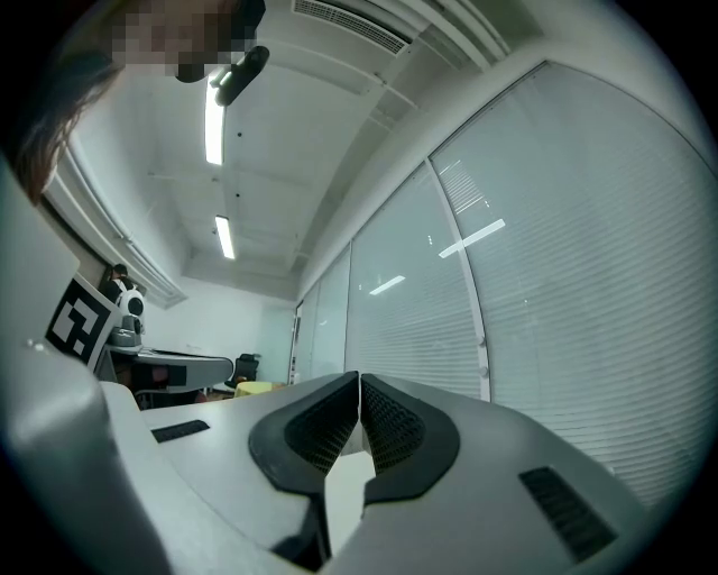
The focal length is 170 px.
**The spot at [374, 328] is how far from the camera? Roughly is fine. Say it as you would aloud.**
one hundred ten centimetres

**Please identify which of the spot at [456, 252] and the spot at [219, 312] is nearest the camera.**
the spot at [456, 252]

**Let me know the depth of the spot at [206, 335]. Roughly is fine. Say it as you would aloud.**
three hundred seventeen centimetres

**Could you work out the distance between the spot at [456, 252] and the spot at [298, 160]? Roughly is fine. Say it as you would aloud.**
two hundred fifty-one centimetres

**What's the camera's distance to the spot at [249, 298]? Roughly is fine. Say it as you would aloud.**
three hundred ninety-nine centimetres

**distance camera the spot at [298, 160]
Roughly is fine. Say it as you would aloud.**
two hundred four centimetres

